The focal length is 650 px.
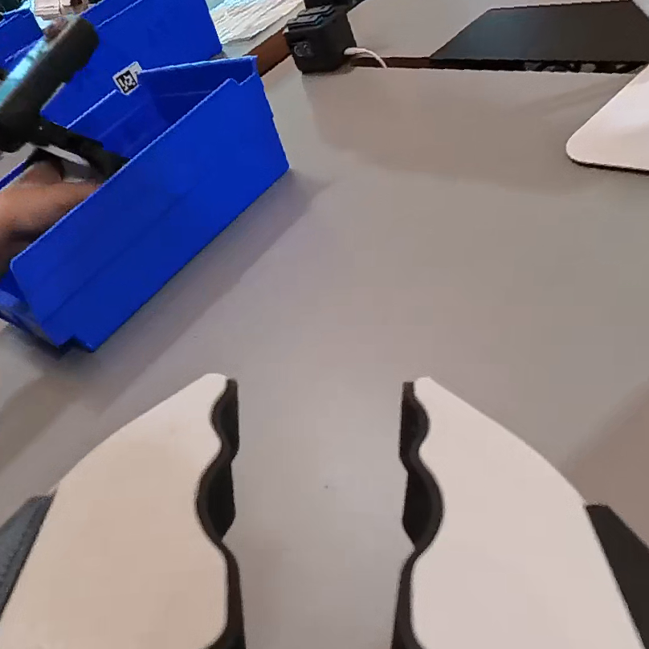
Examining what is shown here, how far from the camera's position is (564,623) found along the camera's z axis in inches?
2.82

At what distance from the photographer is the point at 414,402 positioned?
0.393ft

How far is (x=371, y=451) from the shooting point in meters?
0.34

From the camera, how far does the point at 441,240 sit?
1.537 feet

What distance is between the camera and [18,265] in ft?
1.59

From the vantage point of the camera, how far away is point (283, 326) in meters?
0.47

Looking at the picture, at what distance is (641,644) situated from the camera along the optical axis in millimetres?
69
